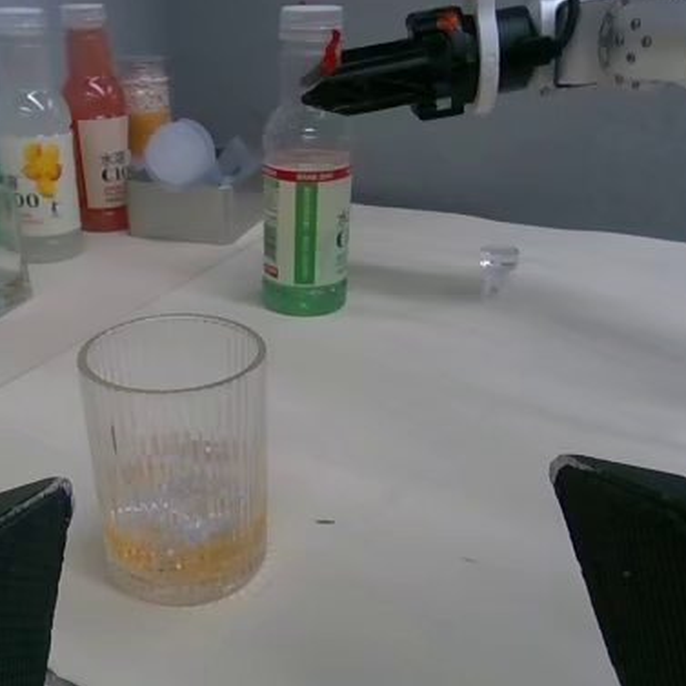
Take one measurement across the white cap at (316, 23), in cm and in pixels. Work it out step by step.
Real span ≈ 3.8 cm
Opposite edges: (281, 23), (343, 23)
Apparent span = 343 − 281 = 62 px
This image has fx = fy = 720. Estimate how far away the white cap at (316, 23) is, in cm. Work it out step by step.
Distance from the camera = focal length × real span / apparent span = 720 × 3.8 / 62 = 44.1 cm
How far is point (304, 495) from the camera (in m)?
0.34
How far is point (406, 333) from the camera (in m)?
0.49
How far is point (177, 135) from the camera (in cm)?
62.0
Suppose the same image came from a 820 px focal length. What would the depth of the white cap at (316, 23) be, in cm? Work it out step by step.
Distance from the camera = focal length × real span / apparent span = 820 × 3.8 / 62 = 50.3 cm
